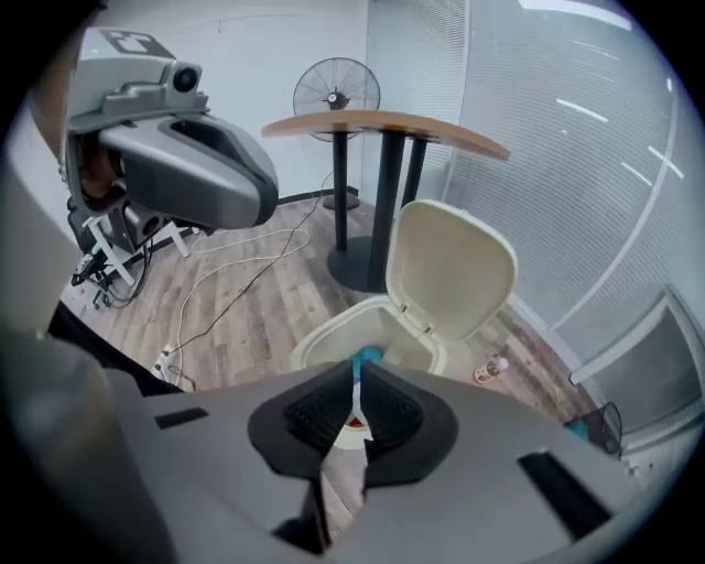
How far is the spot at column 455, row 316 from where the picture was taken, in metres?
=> It's about 0.245 m away.
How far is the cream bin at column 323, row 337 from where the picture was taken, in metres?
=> It's about 0.301 m away.
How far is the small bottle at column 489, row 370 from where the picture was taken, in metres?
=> It's about 0.485 m away.
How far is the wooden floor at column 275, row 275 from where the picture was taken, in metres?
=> It's about 0.921 m away.
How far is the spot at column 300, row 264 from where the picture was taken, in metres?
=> It's about 0.988 m away.
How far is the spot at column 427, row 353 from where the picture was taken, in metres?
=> It's about 0.293 m away.
